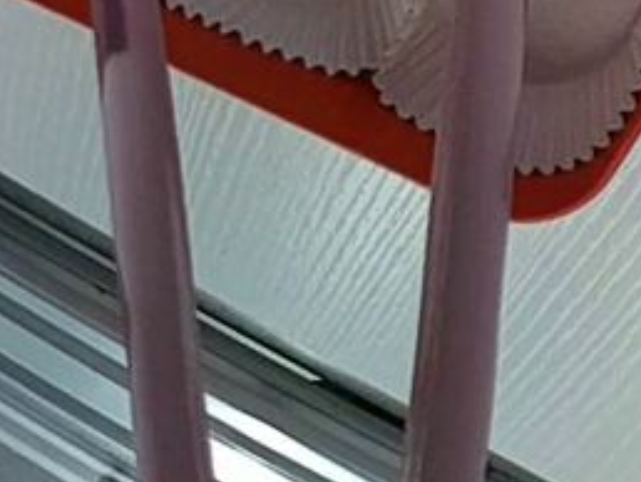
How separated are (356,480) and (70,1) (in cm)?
18.2

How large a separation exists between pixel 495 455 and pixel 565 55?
0.456ft

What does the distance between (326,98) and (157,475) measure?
0.118 m

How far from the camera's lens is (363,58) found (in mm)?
189

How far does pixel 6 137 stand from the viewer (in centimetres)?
26.9

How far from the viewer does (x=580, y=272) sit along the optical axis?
0.229 metres

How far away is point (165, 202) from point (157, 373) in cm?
1.6

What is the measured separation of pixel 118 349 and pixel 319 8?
0.143 m

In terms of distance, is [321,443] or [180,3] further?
[321,443]

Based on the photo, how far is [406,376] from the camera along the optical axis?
267 millimetres

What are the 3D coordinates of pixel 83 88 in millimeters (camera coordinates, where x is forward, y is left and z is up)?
(250, 72, 47)

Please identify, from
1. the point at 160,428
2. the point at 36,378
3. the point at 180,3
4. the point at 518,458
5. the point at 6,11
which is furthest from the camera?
the point at 36,378

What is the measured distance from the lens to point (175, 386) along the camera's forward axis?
0.256ft

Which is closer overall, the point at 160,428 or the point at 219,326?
the point at 160,428

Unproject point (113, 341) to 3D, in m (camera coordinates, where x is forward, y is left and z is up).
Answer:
(0.282, 0.070, -0.034)

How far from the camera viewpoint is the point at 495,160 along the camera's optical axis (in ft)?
0.272

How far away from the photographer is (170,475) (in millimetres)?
77

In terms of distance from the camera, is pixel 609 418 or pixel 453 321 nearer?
pixel 453 321

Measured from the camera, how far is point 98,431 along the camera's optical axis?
30.8 cm

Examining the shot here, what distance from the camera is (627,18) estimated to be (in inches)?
7.12

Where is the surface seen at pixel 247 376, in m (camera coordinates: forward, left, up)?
(0.281, 0.024, -0.045)

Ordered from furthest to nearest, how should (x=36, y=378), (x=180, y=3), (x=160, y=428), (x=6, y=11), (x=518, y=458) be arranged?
(x=36, y=378) → (x=518, y=458) → (x=6, y=11) → (x=180, y=3) → (x=160, y=428)
